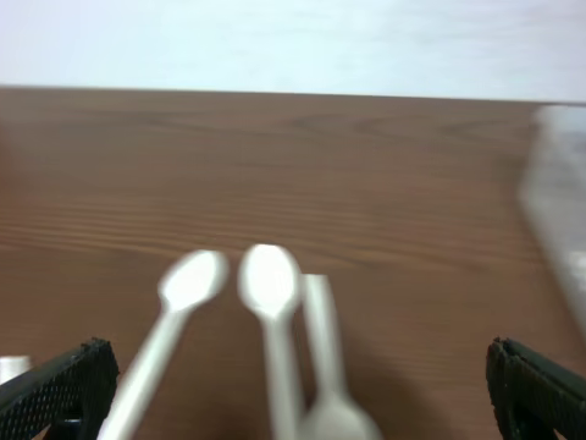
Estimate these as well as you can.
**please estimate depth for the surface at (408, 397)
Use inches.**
Close to 9.5 inches.

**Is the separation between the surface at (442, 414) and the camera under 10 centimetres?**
no

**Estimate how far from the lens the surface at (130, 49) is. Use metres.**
Around 0.574 metres.

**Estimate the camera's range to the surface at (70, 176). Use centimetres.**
Roughly 42.8 centimetres.

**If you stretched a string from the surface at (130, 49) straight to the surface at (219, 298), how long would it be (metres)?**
About 0.450 metres, straight-line.

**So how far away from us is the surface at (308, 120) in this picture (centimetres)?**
52.7 centimetres, roughly.

